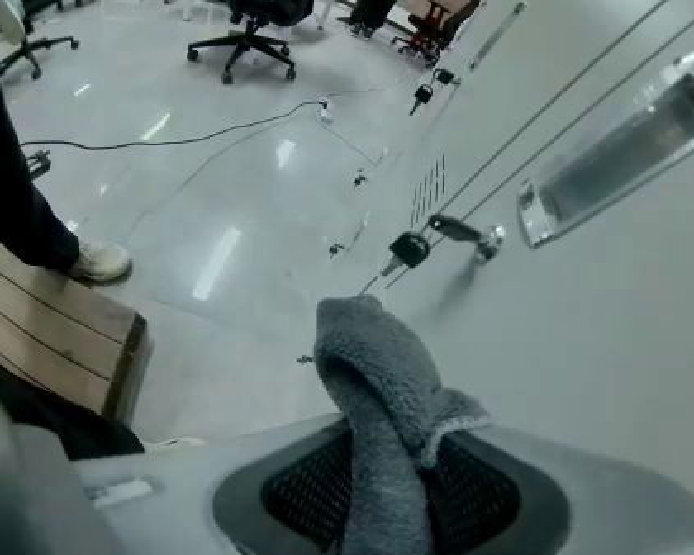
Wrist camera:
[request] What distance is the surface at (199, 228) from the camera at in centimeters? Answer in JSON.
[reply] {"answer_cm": 77.1}
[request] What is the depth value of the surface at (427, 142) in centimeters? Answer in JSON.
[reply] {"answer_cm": 30.6}
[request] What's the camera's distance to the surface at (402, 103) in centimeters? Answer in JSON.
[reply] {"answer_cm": 161.4}
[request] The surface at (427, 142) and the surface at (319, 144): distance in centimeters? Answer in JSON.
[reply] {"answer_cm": 95.1}
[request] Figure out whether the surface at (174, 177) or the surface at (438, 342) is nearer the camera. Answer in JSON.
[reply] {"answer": "surface at (438, 342)"}
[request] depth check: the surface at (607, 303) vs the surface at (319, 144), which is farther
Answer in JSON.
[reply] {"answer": "surface at (319, 144)"}
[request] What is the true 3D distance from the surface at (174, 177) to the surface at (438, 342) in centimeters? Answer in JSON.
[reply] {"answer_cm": 106.2}
